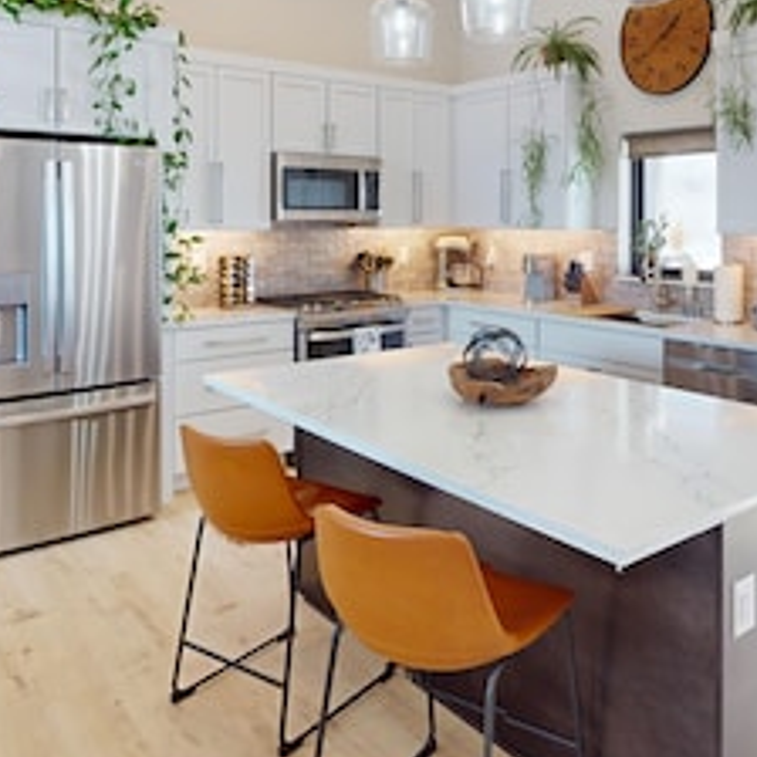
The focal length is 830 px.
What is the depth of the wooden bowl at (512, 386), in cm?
249.2
